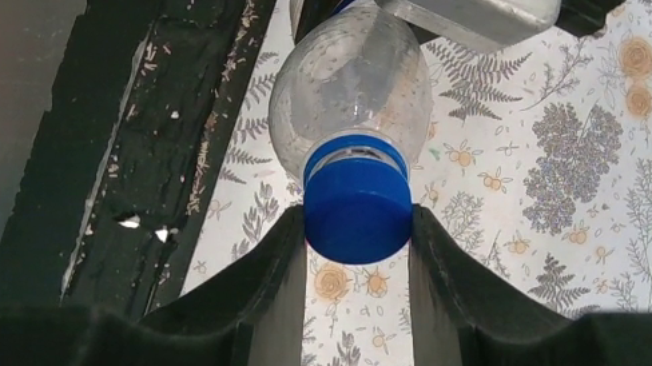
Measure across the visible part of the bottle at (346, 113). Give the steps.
True size ≈ 6.0 cm
Opposite edges: (270, 101), (428, 127)
Size in the image = √((428 − 270)² + (127 − 101)²) = 160 px
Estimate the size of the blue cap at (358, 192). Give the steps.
True size ≈ 3.7 cm
Opposite edges: (358, 135), (358, 263)
Size in the image = 263 − 135 = 128 px
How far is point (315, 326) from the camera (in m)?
0.436
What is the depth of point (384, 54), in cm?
19.0
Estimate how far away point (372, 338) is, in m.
0.443
